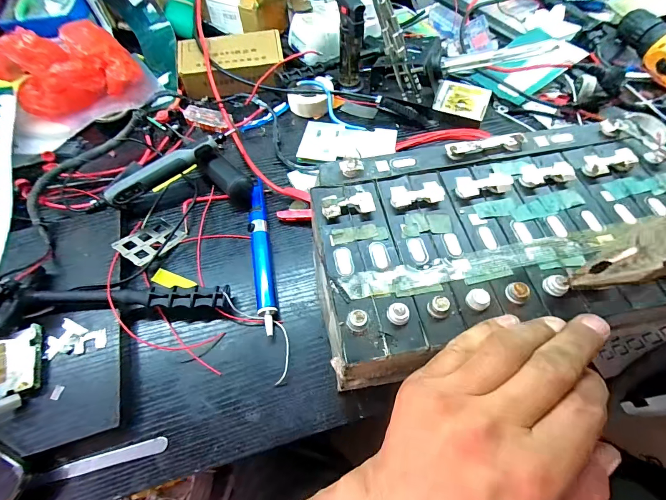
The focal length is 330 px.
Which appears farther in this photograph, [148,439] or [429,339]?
[148,439]

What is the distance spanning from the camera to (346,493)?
195 millimetres

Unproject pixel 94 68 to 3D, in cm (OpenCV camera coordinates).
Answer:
(-31.1, -23.5, 44.5)

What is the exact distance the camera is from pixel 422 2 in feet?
2.059

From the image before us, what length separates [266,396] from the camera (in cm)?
28.8

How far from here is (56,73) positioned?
425mm

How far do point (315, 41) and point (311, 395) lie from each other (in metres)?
0.502

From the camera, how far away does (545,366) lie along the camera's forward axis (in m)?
0.170

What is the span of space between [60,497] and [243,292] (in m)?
0.216

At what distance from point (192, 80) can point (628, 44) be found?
0.666m

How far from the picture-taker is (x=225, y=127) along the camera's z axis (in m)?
0.464

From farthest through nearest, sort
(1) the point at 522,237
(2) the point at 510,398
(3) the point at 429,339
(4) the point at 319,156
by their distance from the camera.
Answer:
(4) the point at 319,156, (1) the point at 522,237, (3) the point at 429,339, (2) the point at 510,398

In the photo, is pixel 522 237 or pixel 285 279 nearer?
pixel 522 237

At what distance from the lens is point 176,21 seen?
1.821ft

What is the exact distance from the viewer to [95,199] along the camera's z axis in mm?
399

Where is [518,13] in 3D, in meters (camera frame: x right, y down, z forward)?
(0.318, -0.403, 0.589)

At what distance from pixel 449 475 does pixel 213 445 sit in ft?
0.646

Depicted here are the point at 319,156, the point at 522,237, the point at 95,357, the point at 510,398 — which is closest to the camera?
the point at 510,398

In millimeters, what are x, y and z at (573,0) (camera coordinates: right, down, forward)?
(406, -418, 582)

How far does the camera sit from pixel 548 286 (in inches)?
8.97

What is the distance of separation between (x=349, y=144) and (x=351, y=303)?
0.877ft

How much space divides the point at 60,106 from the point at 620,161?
0.630 m

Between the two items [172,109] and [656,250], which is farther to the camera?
[172,109]
